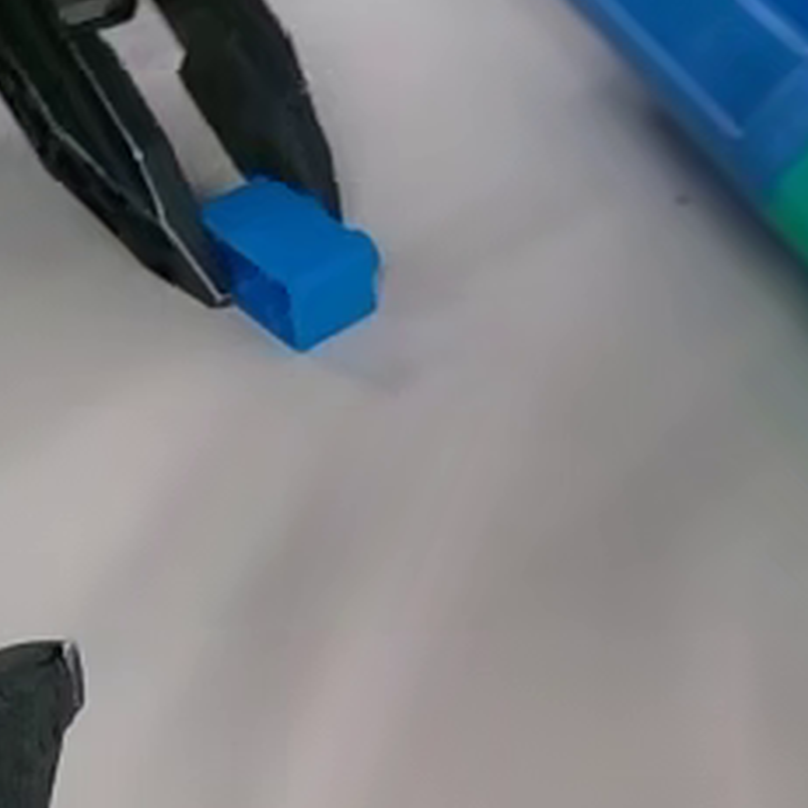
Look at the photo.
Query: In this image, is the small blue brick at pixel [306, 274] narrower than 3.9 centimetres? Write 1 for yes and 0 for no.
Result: 1
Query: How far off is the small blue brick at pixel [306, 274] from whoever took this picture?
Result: Around 25.4 centimetres.
